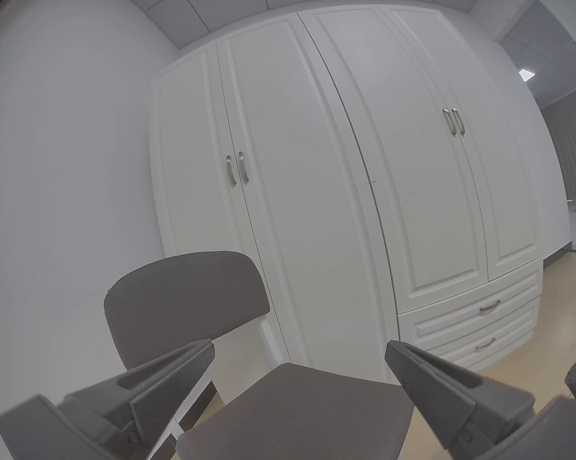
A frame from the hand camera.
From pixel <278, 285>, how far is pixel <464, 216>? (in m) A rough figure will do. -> ~0.69 m
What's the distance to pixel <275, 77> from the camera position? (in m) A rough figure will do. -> ~0.61 m
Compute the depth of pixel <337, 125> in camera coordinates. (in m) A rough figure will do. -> ~0.57 m
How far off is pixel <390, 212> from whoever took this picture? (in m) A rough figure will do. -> ~0.54 m
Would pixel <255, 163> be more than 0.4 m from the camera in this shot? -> Yes
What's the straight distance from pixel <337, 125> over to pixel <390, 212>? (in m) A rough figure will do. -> ~0.33 m
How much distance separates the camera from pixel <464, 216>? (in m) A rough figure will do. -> ~0.49 m
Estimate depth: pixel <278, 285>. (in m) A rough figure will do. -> ~0.60 m
